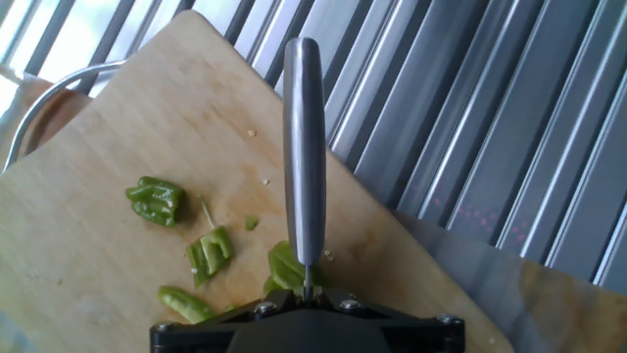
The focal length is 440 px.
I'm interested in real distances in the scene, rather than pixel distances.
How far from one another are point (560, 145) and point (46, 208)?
1.213 ft

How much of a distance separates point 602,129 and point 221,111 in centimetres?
28.3

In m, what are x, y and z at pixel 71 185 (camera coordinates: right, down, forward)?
(-0.167, 0.009, 0.303)

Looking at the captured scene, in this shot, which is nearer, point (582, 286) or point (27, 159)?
point (27, 159)

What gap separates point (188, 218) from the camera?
303mm

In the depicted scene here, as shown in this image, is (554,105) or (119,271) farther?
(554,105)

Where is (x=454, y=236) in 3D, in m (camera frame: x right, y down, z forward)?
(0.101, 0.047, 0.326)

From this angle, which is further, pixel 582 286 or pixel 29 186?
pixel 582 286

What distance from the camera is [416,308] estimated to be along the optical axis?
304 millimetres

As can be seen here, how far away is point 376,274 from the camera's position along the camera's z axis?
0.305 m

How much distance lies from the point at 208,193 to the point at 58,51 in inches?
6.10

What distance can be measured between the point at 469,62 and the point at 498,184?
0.094 m

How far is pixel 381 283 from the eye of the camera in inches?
11.99

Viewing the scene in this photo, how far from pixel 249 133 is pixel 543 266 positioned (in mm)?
235

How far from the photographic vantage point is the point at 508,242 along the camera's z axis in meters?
0.328

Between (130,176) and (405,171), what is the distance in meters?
0.194

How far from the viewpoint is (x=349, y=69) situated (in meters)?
0.331

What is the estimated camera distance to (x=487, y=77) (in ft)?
1.096

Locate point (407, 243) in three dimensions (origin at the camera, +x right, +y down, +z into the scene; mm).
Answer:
(63, 49, 307)

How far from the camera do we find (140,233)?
0.302 m

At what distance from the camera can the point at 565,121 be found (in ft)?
1.095
